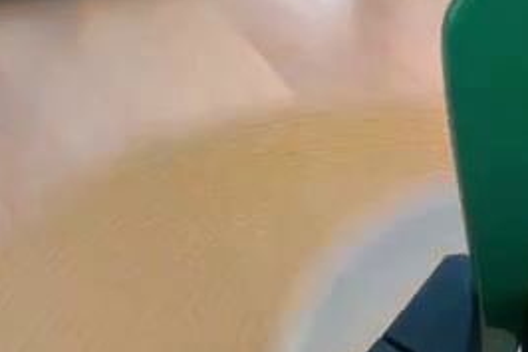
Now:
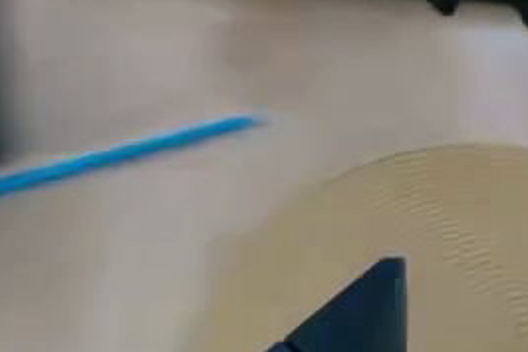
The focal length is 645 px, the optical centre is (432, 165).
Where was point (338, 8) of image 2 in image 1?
[12, 19]
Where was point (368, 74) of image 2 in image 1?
[59, 87]
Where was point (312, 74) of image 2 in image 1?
out of view
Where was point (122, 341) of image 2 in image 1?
out of view
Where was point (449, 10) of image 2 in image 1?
moved
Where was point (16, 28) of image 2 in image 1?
out of view
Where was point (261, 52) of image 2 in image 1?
out of view
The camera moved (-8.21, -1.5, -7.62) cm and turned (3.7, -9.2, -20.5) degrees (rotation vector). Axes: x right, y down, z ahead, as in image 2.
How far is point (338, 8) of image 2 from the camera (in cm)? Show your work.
Same point in image 1: (12, 19)
Lens distortion: too large to triangulate
Depth by eye ≈ 53.8 cm
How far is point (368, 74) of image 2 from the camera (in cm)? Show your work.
Same point in image 1: (59, 87)
Lens distortion: small
Without the rotation = (59, 87) rotated by (-3.7, 9.2, 20.5) degrees = (226, 34)
Parallax in x = 226 − 368 = -142 px
Pixels from centre = 226 − 432 = -206 px
Depth = (focal length × move right − pixels from centre × move ahead) ÷ parallax = (645 × (-8.21) − (-206) × (-7.62)) ÷ (-142) = (-5295.45 − 1569.72) ÷ (-142) = -6865.17 ÷ (-142) = 48.3 cm
